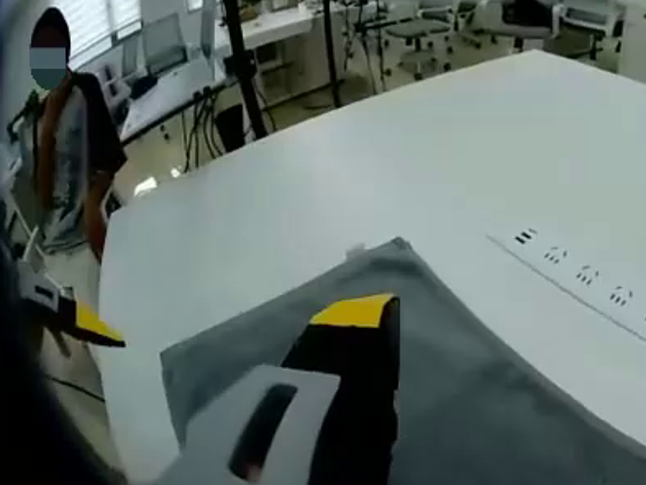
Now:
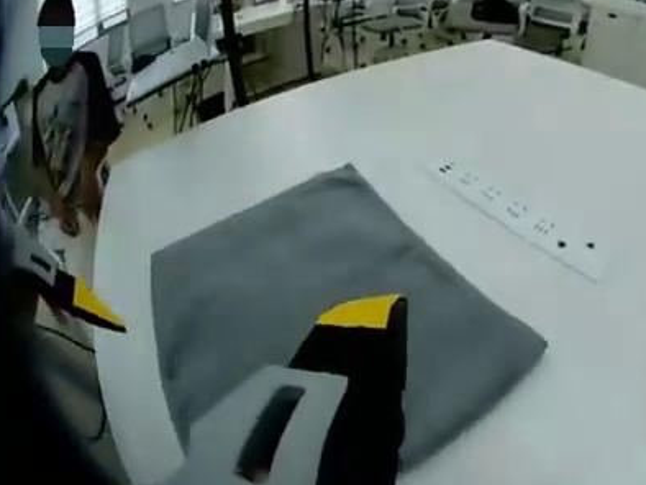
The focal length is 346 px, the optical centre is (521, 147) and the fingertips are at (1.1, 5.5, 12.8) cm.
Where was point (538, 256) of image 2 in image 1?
[624, 337]
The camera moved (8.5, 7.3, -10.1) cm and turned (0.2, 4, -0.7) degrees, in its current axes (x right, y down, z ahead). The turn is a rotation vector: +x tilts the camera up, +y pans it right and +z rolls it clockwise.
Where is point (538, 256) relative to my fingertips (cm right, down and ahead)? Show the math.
Same point in image 1: (624, 337)
Lens distortion: too large to triangulate
Depth by eye ≈ 36.8 cm
Right of the camera ≈ 1.9 cm
Down from the camera ≈ 12.0 cm
Offset = (right, down, depth) − fingertips = (1.9, 12.0, 36.8) − (1.1, 5.5, 12.8) = (0.8, 6.5, 24.0) cm
Between the fingers? no
